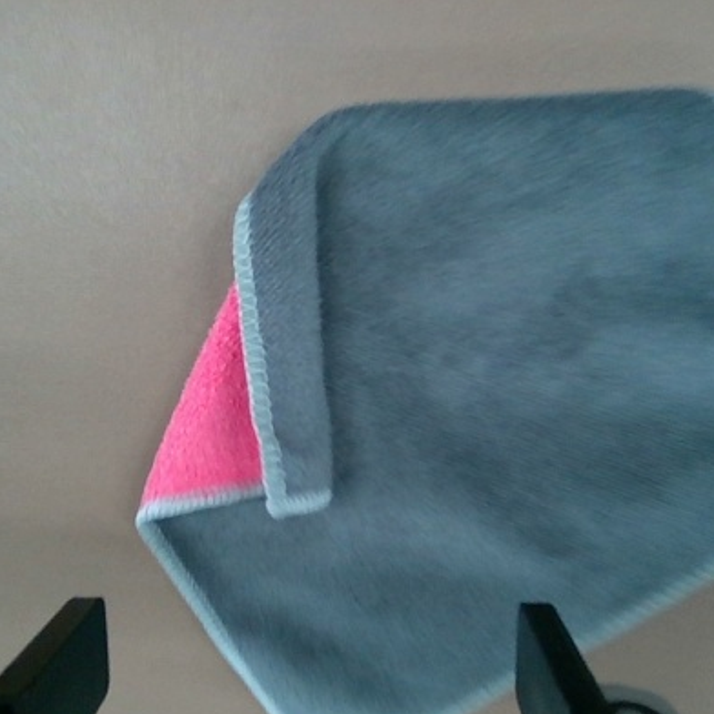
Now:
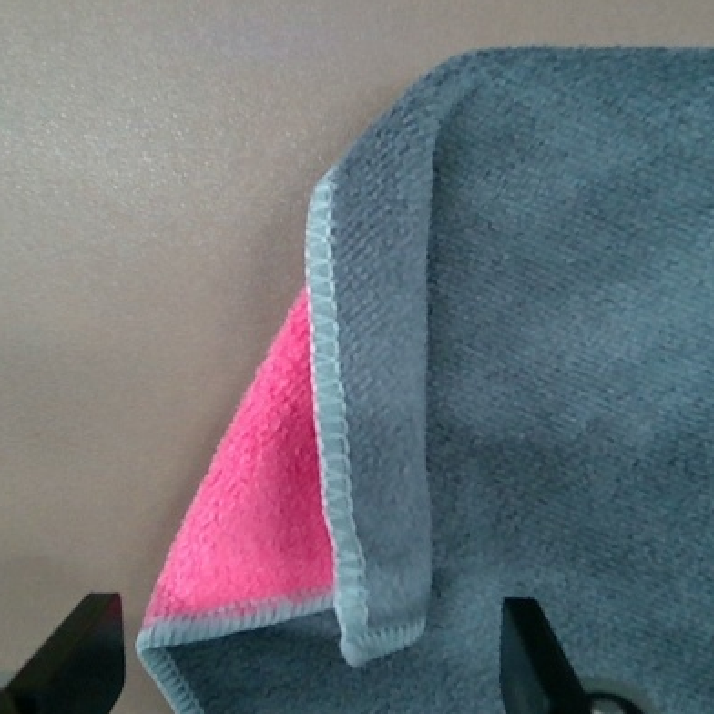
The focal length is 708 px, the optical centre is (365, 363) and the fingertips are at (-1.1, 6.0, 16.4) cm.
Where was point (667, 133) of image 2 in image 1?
[478, 157]
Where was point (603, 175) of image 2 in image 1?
[437, 188]
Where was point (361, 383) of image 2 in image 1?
[273, 335]
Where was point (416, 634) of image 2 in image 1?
[322, 502]
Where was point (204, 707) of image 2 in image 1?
[185, 566]
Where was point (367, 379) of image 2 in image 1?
[276, 333]
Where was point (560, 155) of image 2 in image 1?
[407, 175]
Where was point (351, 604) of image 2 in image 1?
[274, 480]
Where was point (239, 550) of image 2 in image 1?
[202, 453]
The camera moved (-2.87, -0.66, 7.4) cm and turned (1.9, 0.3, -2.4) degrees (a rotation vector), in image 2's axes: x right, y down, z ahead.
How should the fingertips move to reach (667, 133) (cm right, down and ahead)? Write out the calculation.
In image 1: (478, 157)
Lens distortion: small
Corrected for the turn = (478, 157) rotated by (-1.9, -0.3, 2.4) degrees = (481, 187)
Disparity in x = 481 − 667 = -186 px
Pixels from centre = 481 − 365 = 116 px
Depth = (focal length × move right − pixels from centre × move ahead) / disparity = (708 × (-2.87) − 116 × 7.4) / (-186) = (-2031.96 − 858.4) / (-186) = -2890.36 / (-186) = 15.5 cm
Right of the camera = (x − centre x) × depth / focal length = (667 − 365) × 15.5 / 708 = 6.6 cm
Down from the camera = (y − centre y) × depth / focal length = (133 − 363) × 15.5 / 708 = -5.0 cm
Offset = (right, down, depth) − fingertips = (6.6, -5.0, 15.5) − (-1.1, 6.0, 16.4) = (7.7, -11.0, -0.9) cm
Would the fingertips close on that exact spot? no
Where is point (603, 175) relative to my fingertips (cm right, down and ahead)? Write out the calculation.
In image 1: (437, 188)
Lens distortion: small
Corrected for the turn = (437, 188) rotated by (-1.9, -0.3, 2.4) degrees = (439, 216)
Disparity in x = 439 − 603 = -164 px
Pixels from centre = 439 − 365 = 74 px
Depth = (focal length × move right − pixels from centre × move ahead) / disparity = (708 × (-2.87) − 74 × 7.4) / (-164) = (-2031.96 − 547.6) / (-164) = -2579.56 / (-164) = 15.7 cm
Right of the camera = (x − centre x) × depth / focal length = (603 − 365) × 15.7 / 708 = 5.3 cm
Down from the camera = (y − centre y) × depth / focal length = (175 − 363) × 15.7 / 708 = -4.2 cm
Offset = (right, down, depth) − fingertips = (5.3, -4.2, 15.7) − (-1.1, 6.0, 16.4) = (6.4, -10.2, -0.7) cm
Would the fingertips close on that exact spot? no
